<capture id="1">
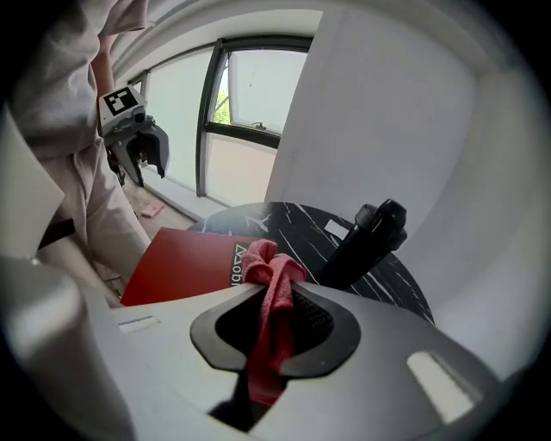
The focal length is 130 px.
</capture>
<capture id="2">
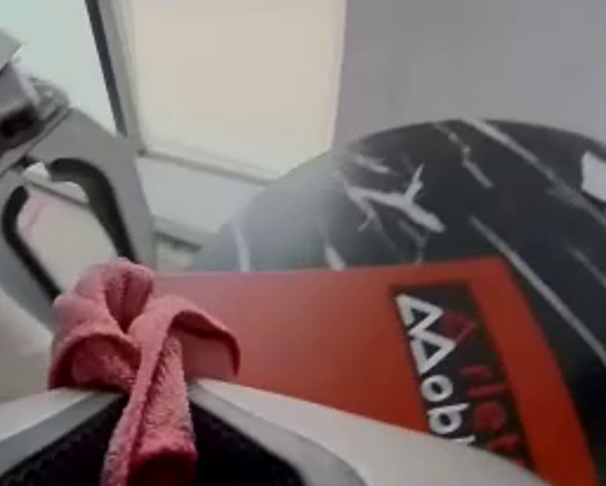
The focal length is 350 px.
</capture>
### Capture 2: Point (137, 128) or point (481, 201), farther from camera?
Point (137, 128).

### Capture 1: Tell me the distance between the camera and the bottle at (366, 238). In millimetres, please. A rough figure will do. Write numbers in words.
One hundred seventy-seven millimetres.

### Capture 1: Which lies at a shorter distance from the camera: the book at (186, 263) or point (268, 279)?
Point (268, 279).

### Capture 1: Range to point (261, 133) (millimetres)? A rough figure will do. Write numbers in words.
Nine hundred sixty-four millimetres.

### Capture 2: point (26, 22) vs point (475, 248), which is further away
Point (26, 22).

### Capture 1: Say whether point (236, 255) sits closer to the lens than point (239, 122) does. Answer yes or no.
Yes.

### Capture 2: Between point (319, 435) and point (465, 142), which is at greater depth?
Point (465, 142).

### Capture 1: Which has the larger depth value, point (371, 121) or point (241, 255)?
Point (371, 121).

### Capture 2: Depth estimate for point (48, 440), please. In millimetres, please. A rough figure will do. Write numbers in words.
Fifty-five millimetres.

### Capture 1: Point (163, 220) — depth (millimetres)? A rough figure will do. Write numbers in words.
One thousand one hundred twenty-nine millimetres.

